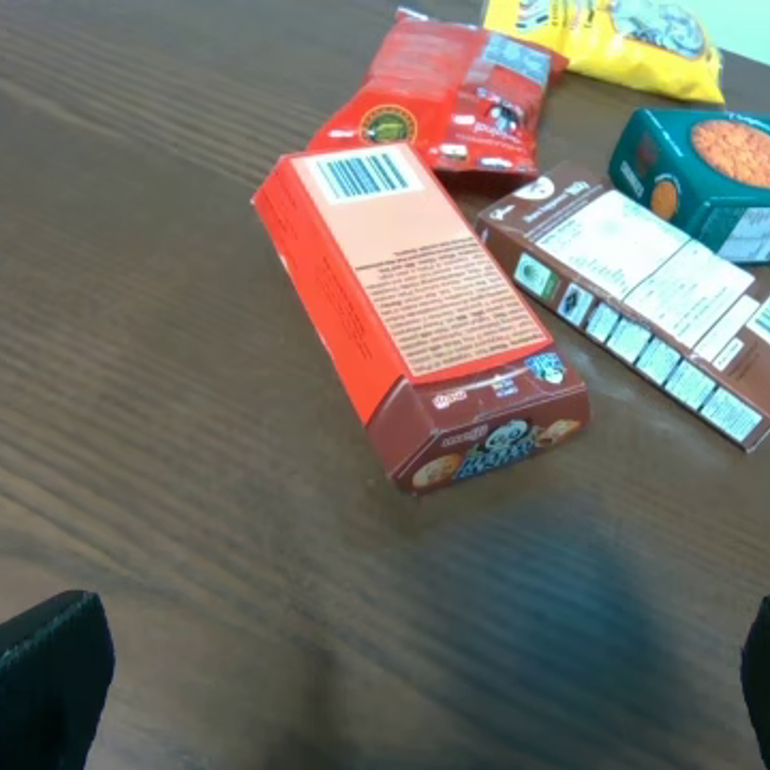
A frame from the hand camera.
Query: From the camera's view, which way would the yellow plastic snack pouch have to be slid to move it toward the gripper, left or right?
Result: left
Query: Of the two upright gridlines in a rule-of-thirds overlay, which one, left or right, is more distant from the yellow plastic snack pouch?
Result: left
